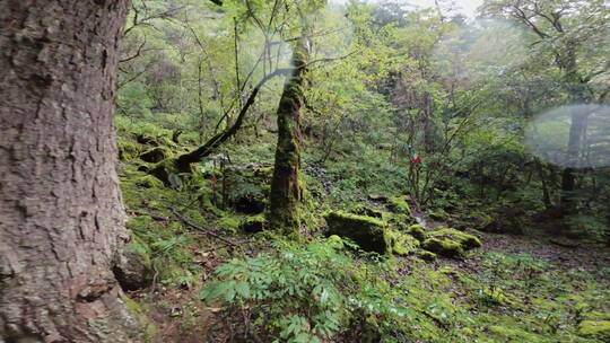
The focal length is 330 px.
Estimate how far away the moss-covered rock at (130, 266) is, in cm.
239.5
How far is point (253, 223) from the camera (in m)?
4.254
